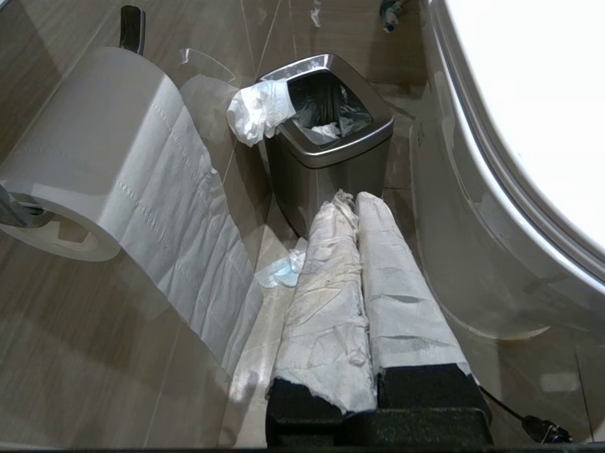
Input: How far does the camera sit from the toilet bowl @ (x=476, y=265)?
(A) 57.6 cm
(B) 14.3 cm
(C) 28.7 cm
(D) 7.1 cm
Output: A
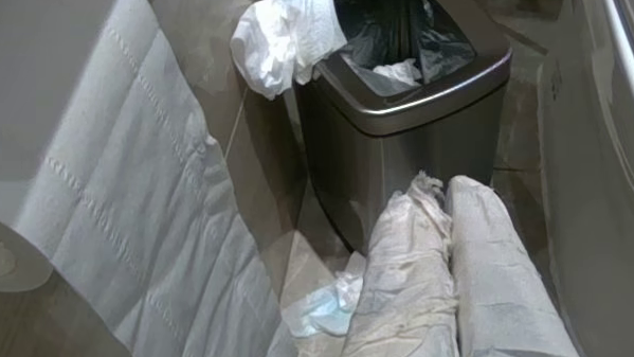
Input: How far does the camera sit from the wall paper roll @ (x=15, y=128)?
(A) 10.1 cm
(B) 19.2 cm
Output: B
